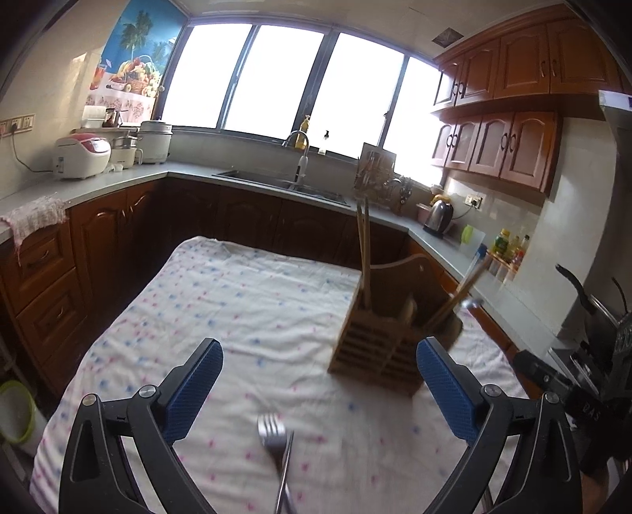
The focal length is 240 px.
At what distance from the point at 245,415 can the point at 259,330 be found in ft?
0.509

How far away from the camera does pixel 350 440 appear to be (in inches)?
8.87

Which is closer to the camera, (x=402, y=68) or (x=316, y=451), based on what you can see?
(x=316, y=451)

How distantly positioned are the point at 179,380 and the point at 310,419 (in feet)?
0.753

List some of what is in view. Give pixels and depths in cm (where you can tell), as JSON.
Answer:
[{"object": "fork", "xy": [272, 433], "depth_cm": 21.7}, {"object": "bench", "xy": [237, 300]}]

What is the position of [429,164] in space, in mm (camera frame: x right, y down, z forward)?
(800, -686, 1561)

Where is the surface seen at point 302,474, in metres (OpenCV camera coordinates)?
(-0.014, 0.210, 0.178)

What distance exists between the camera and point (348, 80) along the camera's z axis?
4.750ft

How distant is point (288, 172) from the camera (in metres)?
1.643

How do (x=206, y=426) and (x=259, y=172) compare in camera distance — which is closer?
(x=206, y=426)

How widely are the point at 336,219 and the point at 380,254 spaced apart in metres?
0.271

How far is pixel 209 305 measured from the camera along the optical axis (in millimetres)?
382

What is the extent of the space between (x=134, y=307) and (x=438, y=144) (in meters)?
1.892

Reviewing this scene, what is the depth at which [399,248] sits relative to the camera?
115.6cm

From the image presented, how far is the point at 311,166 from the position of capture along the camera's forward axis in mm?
1612

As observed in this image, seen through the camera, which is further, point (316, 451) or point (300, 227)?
point (300, 227)

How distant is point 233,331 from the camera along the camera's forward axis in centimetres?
35.3

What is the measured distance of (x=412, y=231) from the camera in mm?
1131
